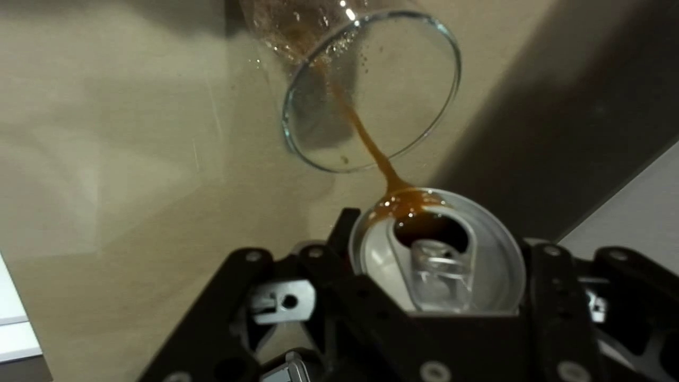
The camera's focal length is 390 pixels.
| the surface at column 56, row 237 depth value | 35.2 centimeters. |
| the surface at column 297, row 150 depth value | 15.5 centimeters. |
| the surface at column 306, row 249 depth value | 12.5 centimeters. |
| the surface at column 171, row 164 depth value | 33.6 centimeters. |
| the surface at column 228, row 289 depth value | 10.1 centimeters. |
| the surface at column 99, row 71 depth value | 25.7 centimeters. |
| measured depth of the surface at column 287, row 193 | 42.2 centimeters. |
